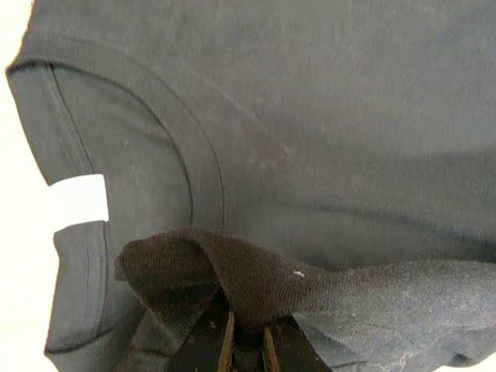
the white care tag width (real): 3.4 centimeters
